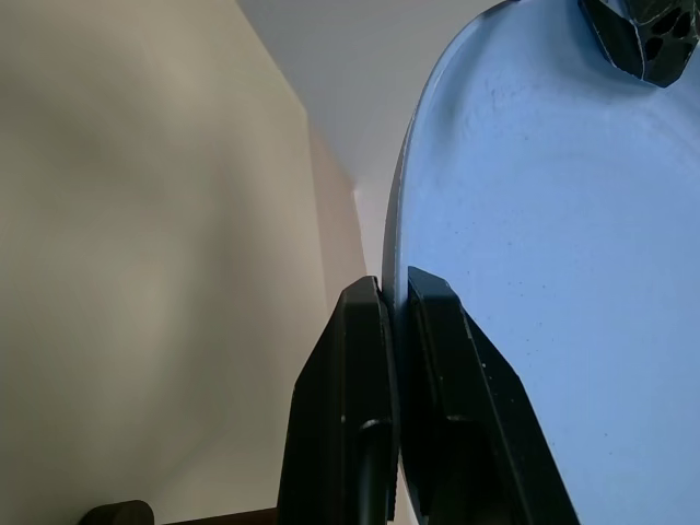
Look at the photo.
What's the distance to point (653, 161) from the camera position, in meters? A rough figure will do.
Approx. 0.16 meters.
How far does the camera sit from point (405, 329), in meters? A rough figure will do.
Approx. 0.08 meters.
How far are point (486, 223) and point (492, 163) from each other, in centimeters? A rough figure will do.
Approx. 2 centimeters.
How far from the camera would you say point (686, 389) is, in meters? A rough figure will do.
Approx. 0.14 meters.
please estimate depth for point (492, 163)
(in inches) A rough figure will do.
Approx. 5 inches.
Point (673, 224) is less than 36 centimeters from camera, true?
Yes.
